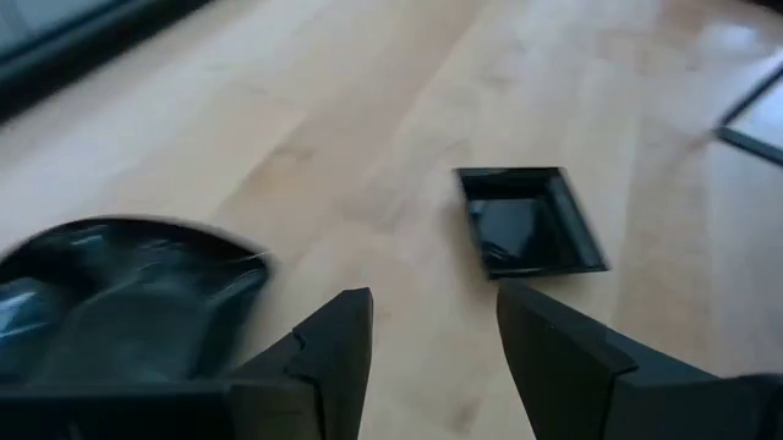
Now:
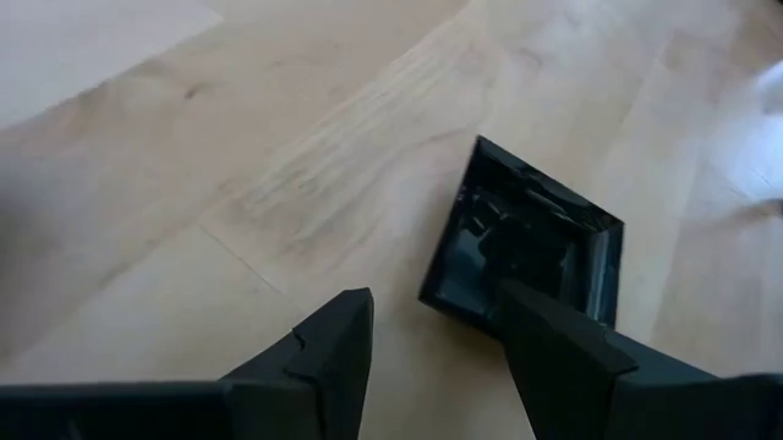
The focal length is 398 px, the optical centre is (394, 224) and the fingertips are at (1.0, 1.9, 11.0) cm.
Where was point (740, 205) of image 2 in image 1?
[683, 140]
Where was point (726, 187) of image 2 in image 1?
[668, 130]
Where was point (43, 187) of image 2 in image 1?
[251, 225]
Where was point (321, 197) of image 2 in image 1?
[392, 196]
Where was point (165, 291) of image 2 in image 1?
[327, 261]
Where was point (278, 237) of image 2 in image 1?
[375, 222]
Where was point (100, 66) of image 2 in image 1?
[249, 156]
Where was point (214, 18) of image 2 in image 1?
[302, 115]
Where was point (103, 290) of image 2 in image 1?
[296, 267]
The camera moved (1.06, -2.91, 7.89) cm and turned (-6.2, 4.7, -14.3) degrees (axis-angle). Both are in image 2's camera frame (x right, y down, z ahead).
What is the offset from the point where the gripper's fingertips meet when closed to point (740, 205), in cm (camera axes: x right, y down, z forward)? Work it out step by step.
In image 1: (683, 140)
Lens distortion: small
Corrected for the turn = (683, 140) rotated by (6.2, -4.7, 14.3) degrees = (657, 169)
Shift in x = 657 - 740 = -83 px
Pixels from centre = 657 - 394 = 263 px
Depth = (focal length × move right - pixels from centre × move ahead) / shift = (398 × 1.06 - 263 × 7.89) / (-83) = (421.88 - 2075.07) / (-83) = -1653.19 / (-83) = 19.9 cm
Right of the camera ≈ 17.6 cm
Down from the camera ≈ -0.9 cm
Offset = (right, down, depth) - fingertips = (17.6, -0.9, 19.9) - (1.0, 1.9, 11.0) = (16.6, -2.8, 8.9) cm
If I closed now, would that point be between the fingertips? no
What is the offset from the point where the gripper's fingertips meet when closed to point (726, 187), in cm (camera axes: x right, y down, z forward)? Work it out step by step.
In image 1: (668, 130)
Lens distortion: small
Corrected for the turn = (668, 130) rotated by (6.2, -4.7, 14.3) degrees = (647, 155)
Shift in x = 647 - 726 = -79 px
Pixels from centre = 647 - 394 = 253 px
Depth = (focal length × move right - pixels from centre × move ahead) / shift = (398 × 1.06 - 253 × 7.89) / (-79) = (421.88 - 1996.17) / (-79) = -1574.29 / (-79) = 19.9 cm
Right of the camera ≈ 16.8 cm
Down from the camera ≈ -1.9 cm
Offset = (right, down, depth) - fingertips = (16.8, -1.9, 19.9) - (1.0, 1.9, 11.0) = (15.8, -3.8, 8.9) cm
If I closed now, would that point be between the fingertips? no
